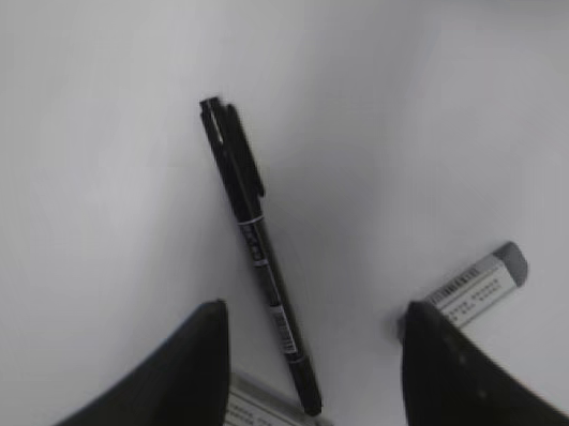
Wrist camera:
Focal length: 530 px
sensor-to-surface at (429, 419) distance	9.9 cm
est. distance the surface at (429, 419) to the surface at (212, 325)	4.4 cm
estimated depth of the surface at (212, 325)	10.5 cm
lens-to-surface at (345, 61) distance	20.1 cm
